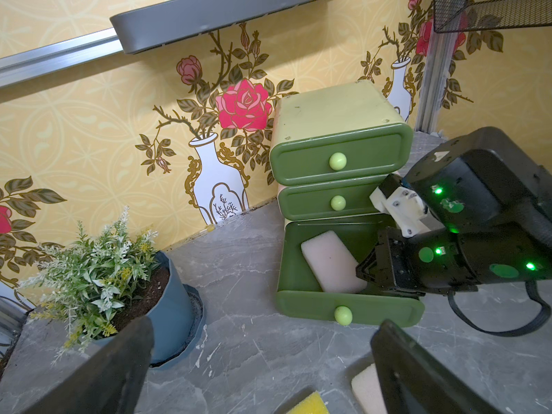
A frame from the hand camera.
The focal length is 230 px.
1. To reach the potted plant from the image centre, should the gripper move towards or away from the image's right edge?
away from
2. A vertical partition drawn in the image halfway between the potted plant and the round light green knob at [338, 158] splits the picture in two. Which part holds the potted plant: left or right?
left
